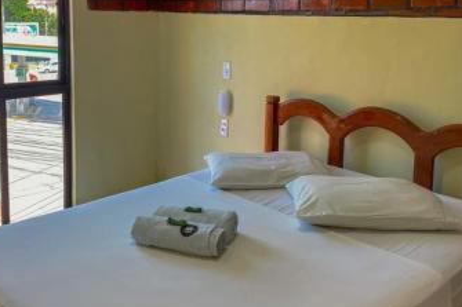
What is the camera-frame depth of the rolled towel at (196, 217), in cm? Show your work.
Opposite edges: (160, 206), (235, 237)
Real span across the line of sight ≈ 30.4 cm
Apparent span = sqrt((235 - 160)^2 + (237 - 206)^2) = 81 px
Focal length ≈ 520 px
Depth = focal length * real span / apparent span = 520 * 30.4 / 81 = 195.2 cm
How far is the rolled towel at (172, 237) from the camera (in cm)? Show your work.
Opposite edges: (131, 228), (226, 244)
Real span across the line of sight ≈ 33.7 cm
Apparent span = sqrt((226 - 131)^2 + (244 - 228)^2) = 96 px
Depth = focal length * real span / apparent span = 520 * 33.7 / 96 = 182.5 cm
